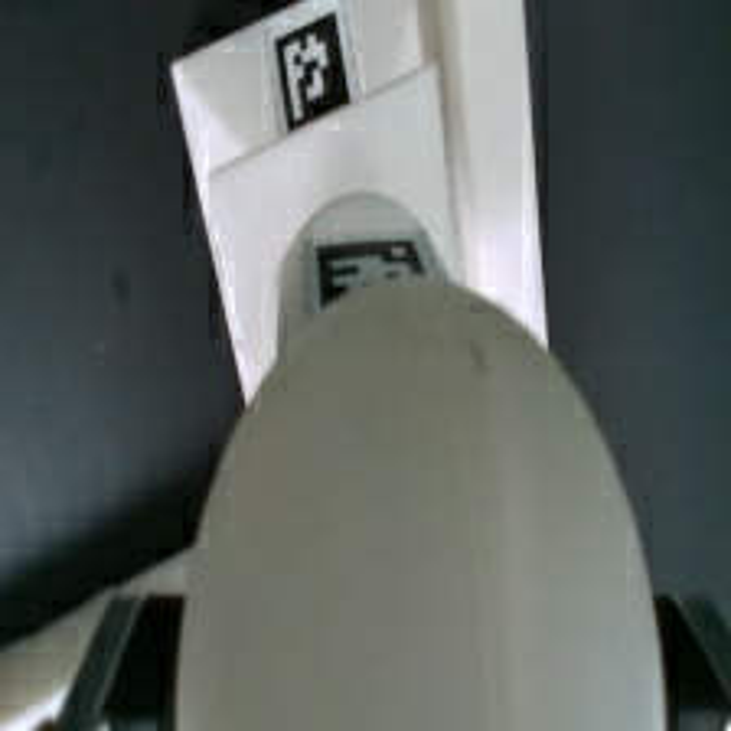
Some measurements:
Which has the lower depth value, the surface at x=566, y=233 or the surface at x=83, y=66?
The surface at x=83, y=66.
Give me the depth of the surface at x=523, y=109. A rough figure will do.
Around 6 inches.
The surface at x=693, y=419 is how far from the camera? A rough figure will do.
Around 9 inches.
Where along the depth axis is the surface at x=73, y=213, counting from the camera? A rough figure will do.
Around 7 inches.
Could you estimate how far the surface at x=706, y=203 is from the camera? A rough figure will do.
Around 8 inches.
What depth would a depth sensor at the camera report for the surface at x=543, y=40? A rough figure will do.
Around 7 inches.
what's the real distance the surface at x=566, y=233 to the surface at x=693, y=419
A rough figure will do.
Around 3 inches.
